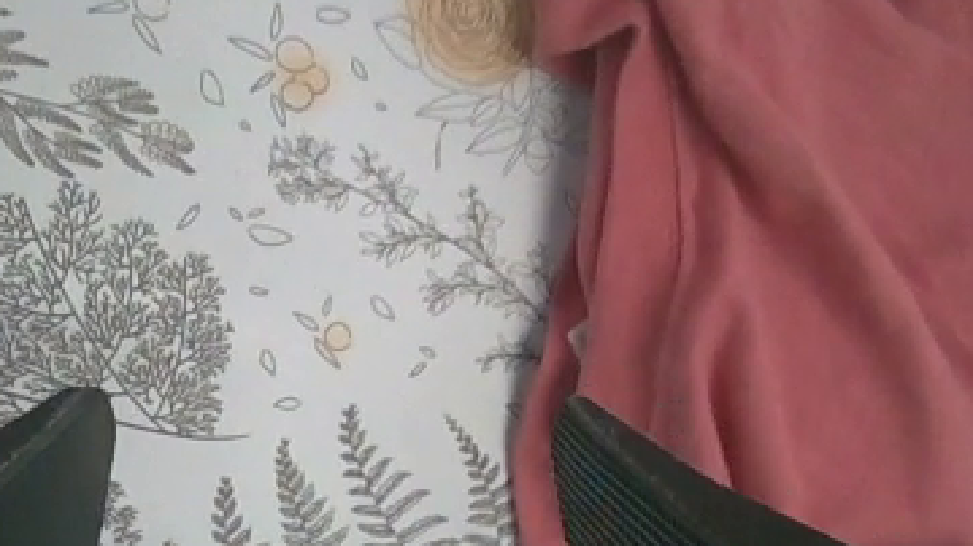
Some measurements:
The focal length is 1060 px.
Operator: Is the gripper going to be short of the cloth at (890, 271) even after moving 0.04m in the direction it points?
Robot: Yep.
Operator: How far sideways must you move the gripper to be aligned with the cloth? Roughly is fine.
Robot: Right by 0.14m.
